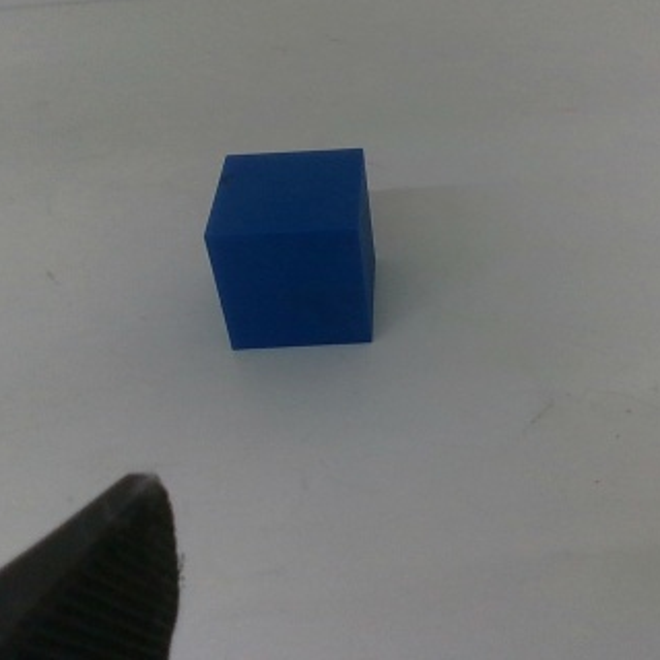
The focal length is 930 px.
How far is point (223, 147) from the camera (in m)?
0.45
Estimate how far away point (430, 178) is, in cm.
41.7
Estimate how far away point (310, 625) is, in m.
0.25
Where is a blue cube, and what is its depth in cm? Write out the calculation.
Position in the image: (291, 254)
Opposite edges: (284, 152), (295, 346)
Apparent span = sqrt((295 - 284)**2 + (346 - 152)**2) = 194 px
Physical span ~ 6.9 cm
Distance = focal length * physical span / apparent span = 930 * 6.9 / 194 = 33.1 cm
